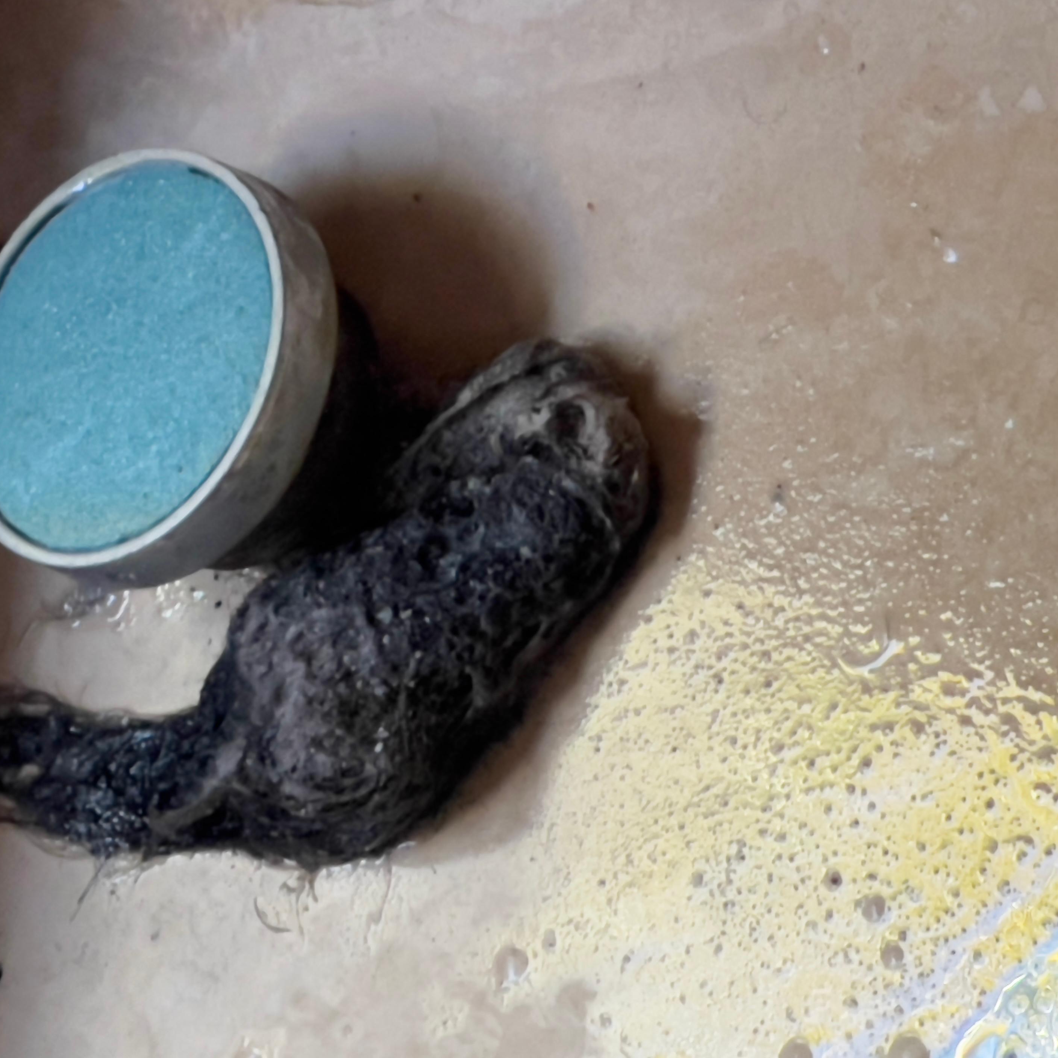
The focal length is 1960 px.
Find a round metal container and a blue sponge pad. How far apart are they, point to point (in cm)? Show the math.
Round metal container: at (259, 429), depth ≈ 33.1 cm
Blue sponge pad: at (121, 356), depth ≈ 34.5 cm
Offset across the image ≈ 2.9 cm
Depth offset = 34.5 − 33.1 = 1.4 cm
Distance = √(offset across the image² + depth offset²) = √(2.9² + 1.4²) = 3.2 cm
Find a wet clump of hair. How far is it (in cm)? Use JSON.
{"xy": [335, 651], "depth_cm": 34.9}
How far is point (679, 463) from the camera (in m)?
0.37
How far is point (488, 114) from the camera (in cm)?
39.6
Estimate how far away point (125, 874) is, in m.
0.39
